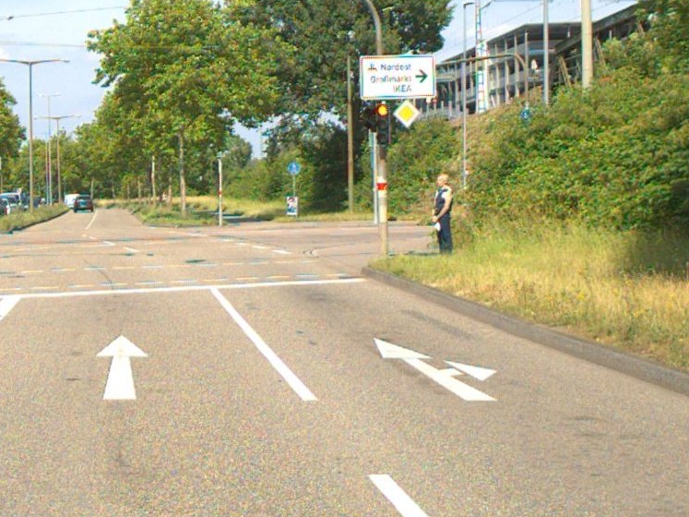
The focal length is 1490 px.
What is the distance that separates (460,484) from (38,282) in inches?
689

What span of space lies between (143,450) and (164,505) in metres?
1.62

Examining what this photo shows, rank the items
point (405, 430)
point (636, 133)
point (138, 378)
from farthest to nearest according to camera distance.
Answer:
point (636, 133) → point (138, 378) → point (405, 430)

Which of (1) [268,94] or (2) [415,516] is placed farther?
(1) [268,94]

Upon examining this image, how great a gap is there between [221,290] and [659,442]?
14116mm

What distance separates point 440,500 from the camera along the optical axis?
7.75m

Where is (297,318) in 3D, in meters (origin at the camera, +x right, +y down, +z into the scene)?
(-0.58, 0.71, 18.43)

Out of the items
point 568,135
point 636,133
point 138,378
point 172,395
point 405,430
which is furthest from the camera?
point 568,135

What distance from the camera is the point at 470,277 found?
885 inches

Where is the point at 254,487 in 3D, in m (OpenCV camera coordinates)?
(-0.48, 1.15, 7.88)

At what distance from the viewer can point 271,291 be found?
23.1m

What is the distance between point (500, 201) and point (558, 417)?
23094 millimetres

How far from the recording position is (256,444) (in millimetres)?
9274

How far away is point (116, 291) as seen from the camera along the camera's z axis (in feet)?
74.9

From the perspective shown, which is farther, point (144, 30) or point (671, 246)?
point (144, 30)

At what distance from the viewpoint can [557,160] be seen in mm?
32502

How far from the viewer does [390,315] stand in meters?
19.1

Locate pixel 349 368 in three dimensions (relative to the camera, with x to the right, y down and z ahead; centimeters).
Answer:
(3, 93, 1337)

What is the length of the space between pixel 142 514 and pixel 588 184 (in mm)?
22896

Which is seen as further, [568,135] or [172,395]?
[568,135]

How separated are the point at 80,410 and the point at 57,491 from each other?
3.08 metres

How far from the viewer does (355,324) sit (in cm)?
1781

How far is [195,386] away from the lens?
12109mm
